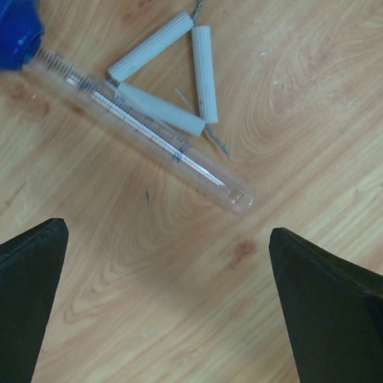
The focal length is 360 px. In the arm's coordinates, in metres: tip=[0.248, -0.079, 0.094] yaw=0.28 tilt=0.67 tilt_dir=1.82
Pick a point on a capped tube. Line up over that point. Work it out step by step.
Capped tube: at (159, 143)
Spot straight below the gripper: (166, 189)
Offset right in the picture ≈ -0.005 m
Offset up in the picture ≈ 0.031 m
Picture right, in the arm's axes = (cos(yaw), sin(yaw)) = (cos(0.28), sin(0.28)) = (0.961, 0.276)
Picture up, in the arm's axes = (-sin(yaw), cos(yaw)) = (-0.276, 0.961)
Move = offset right × picture right + offset up × picture up = -0.005 × (0.961, 0.276) + 0.031 × (-0.276, 0.961) = (-0.013, 0.028) m
Goal = tip + move = (0.248, -0.079) + (-0.013, 0.028) = (0.235, -0.051) m
Length of the move = √((-0.013)² + 0.028²) = 0.031 m
Lined up before moving (within 0.02 m)? 0.031 ≥ 0.02, so no
